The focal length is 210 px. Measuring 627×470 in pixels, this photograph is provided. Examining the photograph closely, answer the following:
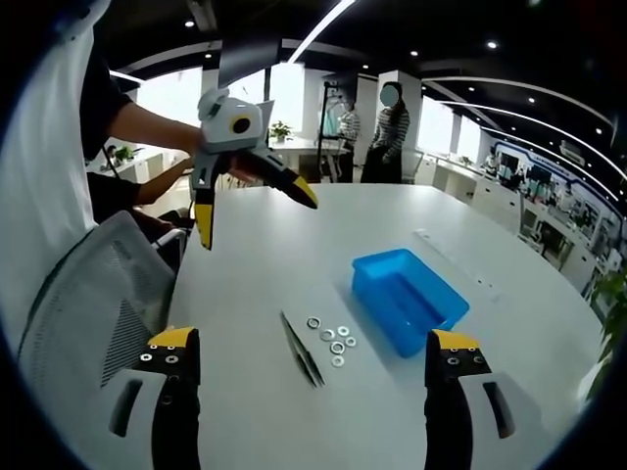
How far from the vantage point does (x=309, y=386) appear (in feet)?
0.617

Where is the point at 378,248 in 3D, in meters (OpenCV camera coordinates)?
(0.142, 0.019, 0.446)

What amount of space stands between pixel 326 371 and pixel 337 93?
6.864ft

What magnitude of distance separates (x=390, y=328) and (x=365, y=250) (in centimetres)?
21.6

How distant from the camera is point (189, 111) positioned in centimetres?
306.0

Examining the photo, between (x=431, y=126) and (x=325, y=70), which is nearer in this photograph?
(x=325, y=70)

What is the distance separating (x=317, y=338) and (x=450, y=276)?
0.311 m

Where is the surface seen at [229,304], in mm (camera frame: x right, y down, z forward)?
(-128, 97, 283)

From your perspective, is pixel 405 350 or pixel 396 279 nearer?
pixel 405 350

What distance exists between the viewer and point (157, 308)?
0.243 meters

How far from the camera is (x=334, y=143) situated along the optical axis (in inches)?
83.07

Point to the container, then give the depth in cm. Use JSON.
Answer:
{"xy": [408, 297], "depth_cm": 31.6}

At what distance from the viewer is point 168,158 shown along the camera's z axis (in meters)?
3.193

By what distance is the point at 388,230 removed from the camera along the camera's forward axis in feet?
1.721

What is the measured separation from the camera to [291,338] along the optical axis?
245 millimetres

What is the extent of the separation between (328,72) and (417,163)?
3.077 metres

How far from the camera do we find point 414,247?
46.1 cm

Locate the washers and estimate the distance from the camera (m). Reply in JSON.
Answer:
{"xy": [327, 335], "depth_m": 0.253}

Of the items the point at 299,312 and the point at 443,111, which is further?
the point at 443,111
